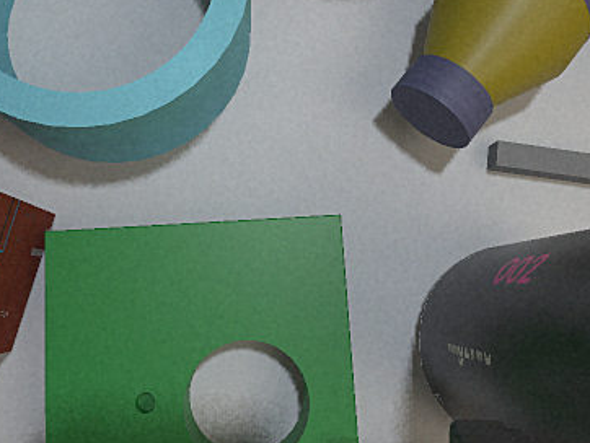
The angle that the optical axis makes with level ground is 82 deg.
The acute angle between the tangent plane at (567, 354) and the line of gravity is 0 deg.
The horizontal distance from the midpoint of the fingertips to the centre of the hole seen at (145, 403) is 2.5 cm.
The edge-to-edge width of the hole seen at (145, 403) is 0.6 cm.
